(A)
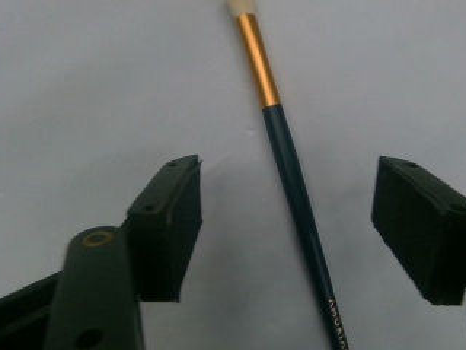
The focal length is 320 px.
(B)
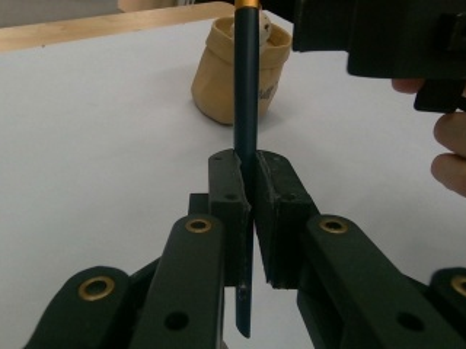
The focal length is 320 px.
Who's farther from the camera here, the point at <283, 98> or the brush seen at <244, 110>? the point at <283, 98>
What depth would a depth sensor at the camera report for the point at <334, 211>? roughly 10.0 inches
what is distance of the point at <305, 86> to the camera roughly 15.5 inches
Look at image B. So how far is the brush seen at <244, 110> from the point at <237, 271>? roughly 1.7 inches
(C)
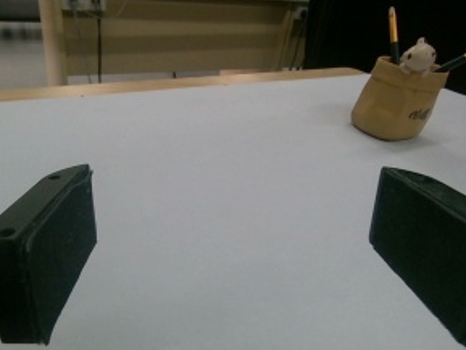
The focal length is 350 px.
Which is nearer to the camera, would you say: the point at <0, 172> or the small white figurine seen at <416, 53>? the point at <0, 172>
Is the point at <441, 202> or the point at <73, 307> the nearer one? the point at <441, 202>
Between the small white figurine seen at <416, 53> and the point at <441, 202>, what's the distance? roughly 12.9 inches
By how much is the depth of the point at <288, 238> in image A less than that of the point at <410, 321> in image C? 3.0 inches
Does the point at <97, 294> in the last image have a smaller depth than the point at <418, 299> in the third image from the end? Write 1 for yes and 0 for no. 0
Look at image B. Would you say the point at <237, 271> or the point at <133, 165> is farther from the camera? the point at <133, 165>
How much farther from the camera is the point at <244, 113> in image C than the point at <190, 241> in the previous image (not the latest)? 13.6 inches
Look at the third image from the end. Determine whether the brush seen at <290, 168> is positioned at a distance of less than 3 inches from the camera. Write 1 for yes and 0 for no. 0
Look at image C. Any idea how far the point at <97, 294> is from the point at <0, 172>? roughly 5.5 inches
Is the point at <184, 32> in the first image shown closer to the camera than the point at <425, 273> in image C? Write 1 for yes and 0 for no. 0
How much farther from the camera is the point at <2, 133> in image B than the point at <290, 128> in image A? 4.3 inches
